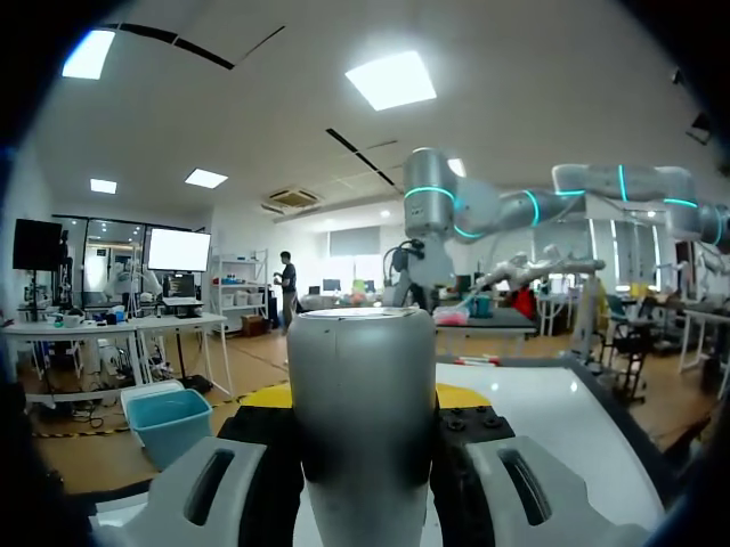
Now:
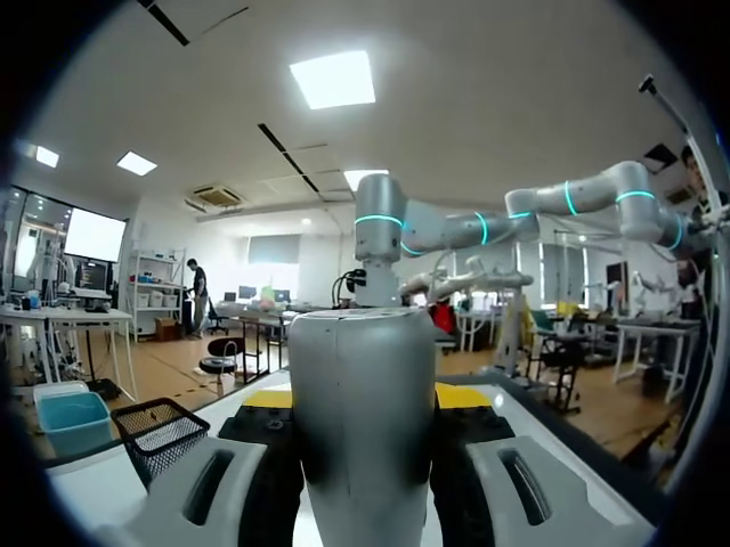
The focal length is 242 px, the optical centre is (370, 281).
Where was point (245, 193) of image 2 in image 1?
[322, 192]
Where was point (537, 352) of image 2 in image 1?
[611, 337]
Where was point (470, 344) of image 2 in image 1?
[549, 329]
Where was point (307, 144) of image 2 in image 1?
[377, 142]
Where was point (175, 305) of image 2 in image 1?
[260, 303]
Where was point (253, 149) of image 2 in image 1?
[325, 153]
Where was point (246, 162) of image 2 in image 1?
[319, 164]
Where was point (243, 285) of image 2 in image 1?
[327, 278]
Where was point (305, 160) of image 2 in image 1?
[377, 157]
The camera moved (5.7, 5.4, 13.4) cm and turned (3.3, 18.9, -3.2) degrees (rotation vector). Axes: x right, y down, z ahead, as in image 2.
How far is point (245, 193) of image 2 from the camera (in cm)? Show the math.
Same point in image 1: (322, 192)
Lens distortion: too large to triangulate
Depth ≈ 347.8 cm
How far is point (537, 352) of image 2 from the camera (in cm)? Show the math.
Same point in image 1: (611, 337)
Lens distortion: too large to triangulate
Depth ≈ 209.0 cm
